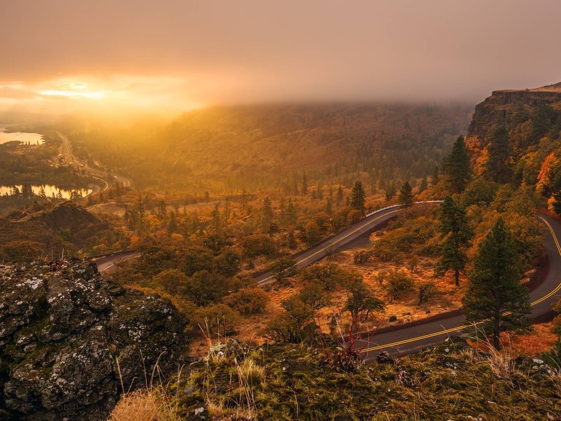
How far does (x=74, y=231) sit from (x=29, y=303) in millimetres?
85565

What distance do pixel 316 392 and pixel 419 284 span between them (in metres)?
35.0

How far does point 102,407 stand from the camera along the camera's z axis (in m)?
7.10

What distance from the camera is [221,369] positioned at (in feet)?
18.2

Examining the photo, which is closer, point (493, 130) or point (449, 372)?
point (449, 372)

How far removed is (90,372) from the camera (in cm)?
718

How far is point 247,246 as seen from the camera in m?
56.4

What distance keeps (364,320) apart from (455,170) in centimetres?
4955

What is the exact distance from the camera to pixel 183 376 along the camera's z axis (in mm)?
5521

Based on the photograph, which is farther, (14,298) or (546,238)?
(546,238)

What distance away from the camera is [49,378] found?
6.82 m

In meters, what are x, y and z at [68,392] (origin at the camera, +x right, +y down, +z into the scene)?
(-4.29, 3.73, 6.91)

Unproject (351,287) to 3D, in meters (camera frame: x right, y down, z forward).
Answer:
(7.11, 7.57, 30.28)

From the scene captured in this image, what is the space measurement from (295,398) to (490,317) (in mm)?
21868

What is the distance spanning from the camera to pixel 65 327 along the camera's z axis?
304 inches

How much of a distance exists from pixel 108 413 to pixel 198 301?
97.4ft

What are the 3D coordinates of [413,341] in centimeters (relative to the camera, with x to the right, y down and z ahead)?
(1131, 1105, 2540)

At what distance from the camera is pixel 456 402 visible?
453 centimetres

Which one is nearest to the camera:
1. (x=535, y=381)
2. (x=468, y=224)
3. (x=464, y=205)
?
(x=535, y=381)

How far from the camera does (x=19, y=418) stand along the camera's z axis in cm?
657

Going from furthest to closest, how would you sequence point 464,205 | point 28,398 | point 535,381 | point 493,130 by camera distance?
point 493,130
point 464,205
point 28,398
point 535,381

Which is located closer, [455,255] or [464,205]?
[455,255]

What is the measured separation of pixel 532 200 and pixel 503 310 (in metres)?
34.9
